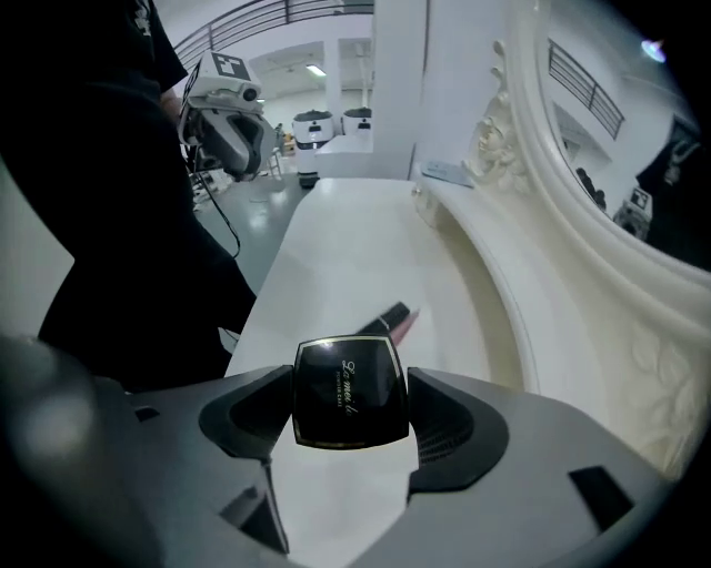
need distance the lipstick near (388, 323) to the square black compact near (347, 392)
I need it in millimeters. 109 mm
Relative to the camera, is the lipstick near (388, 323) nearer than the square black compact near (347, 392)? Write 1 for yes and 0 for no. 0
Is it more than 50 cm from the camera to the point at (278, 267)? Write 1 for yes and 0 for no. 0
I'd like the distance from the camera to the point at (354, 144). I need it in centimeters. 101.1 cm
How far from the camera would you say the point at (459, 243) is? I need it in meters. 0.300 m
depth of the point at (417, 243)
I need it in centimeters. 30.0 cm
